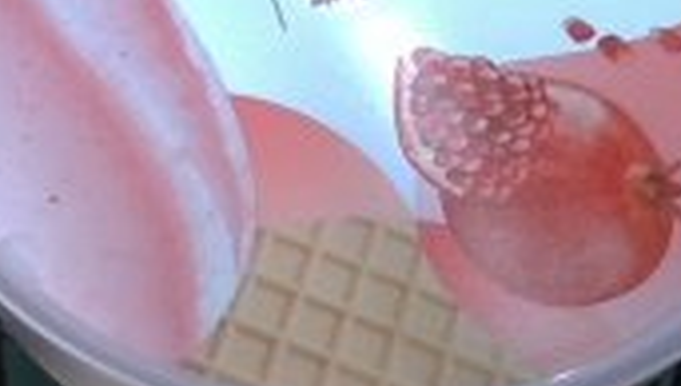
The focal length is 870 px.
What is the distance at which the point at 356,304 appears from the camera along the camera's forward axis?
0.07m

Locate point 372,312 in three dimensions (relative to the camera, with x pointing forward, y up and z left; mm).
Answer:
(65, -9, -2)

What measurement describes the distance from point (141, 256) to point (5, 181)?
0.01 m

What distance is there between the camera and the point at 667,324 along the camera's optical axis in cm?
6.5

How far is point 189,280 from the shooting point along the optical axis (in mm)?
65

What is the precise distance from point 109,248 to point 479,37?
0.04 m

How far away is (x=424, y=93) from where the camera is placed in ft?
0.24

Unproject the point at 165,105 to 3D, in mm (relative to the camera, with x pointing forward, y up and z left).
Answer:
(71, 7, 14)

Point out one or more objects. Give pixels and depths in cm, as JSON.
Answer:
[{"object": "jar", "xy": [364, 129], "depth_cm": 7.2}]

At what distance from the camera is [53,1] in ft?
0.25

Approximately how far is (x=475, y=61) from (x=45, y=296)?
1.56 inches

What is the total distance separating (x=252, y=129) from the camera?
0.232ft

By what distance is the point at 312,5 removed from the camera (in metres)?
0.08

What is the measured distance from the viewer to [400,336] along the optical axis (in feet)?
0.21
